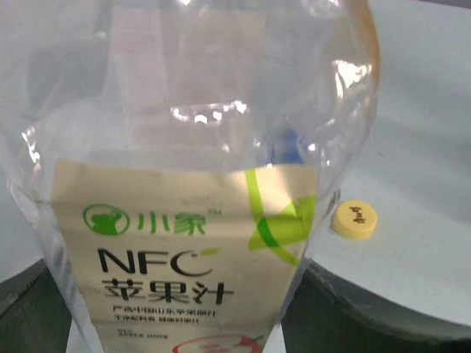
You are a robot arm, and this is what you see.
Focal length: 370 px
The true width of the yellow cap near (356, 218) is 0.029 m.
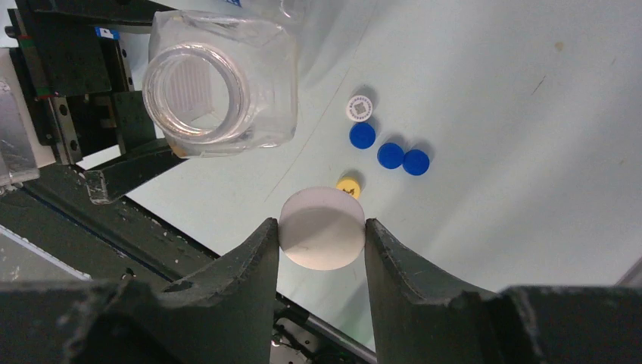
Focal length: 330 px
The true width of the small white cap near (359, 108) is 0.029 m.
